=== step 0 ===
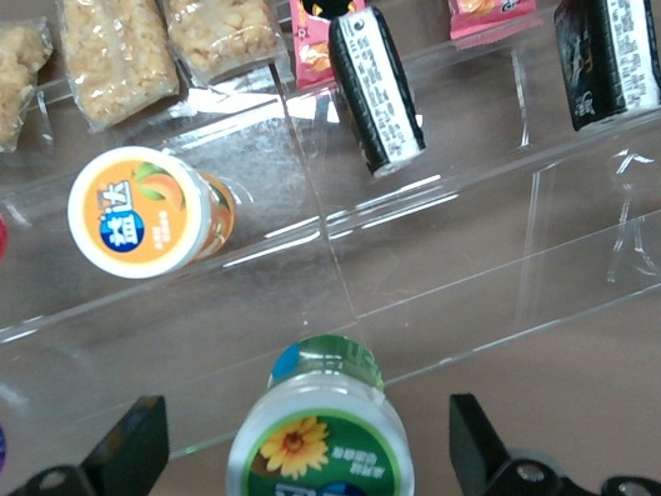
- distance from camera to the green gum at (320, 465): 0.138 meters
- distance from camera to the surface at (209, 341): 0.222 meters
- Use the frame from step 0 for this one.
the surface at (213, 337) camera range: 0.222 meters
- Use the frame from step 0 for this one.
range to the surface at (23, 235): 0.368 meters
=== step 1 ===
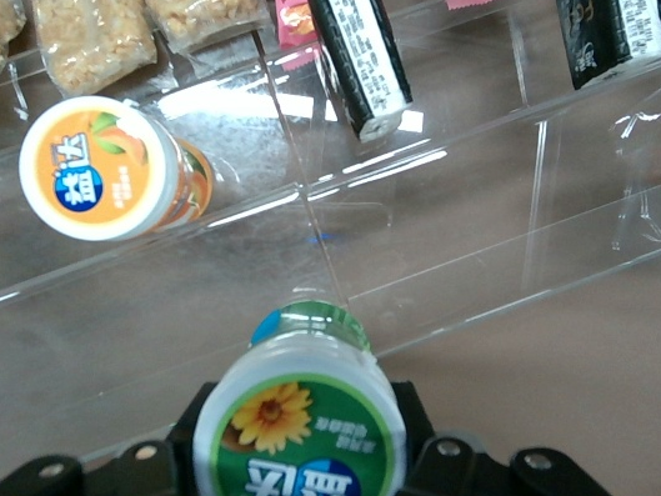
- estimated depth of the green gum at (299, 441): 0.119 meters
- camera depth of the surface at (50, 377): 0.205 meters
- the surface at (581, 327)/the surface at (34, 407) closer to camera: The surface at (34, 407)
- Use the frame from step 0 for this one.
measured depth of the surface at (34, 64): 0.340 meters
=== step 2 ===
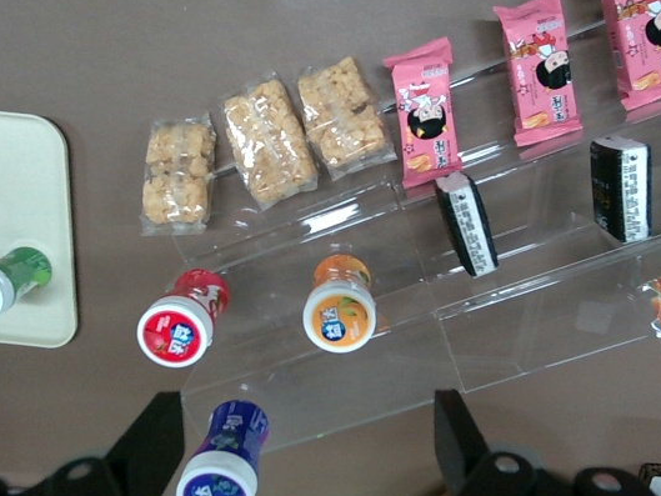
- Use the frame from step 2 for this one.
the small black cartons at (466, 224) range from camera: 0.364 meters
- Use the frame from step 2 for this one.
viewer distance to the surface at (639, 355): 0.548 meters
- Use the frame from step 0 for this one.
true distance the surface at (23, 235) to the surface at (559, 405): 0.433 meters
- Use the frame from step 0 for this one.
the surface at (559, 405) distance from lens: 0.374 meters
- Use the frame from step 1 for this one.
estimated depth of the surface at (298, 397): 0.119 meters
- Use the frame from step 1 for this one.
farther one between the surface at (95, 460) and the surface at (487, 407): The surface at (487, 407)
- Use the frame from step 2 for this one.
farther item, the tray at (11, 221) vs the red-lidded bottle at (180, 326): The tray
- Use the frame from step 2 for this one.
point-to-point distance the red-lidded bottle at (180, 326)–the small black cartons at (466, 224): 0.232 meters
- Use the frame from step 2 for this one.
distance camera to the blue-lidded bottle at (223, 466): 0.337 meters
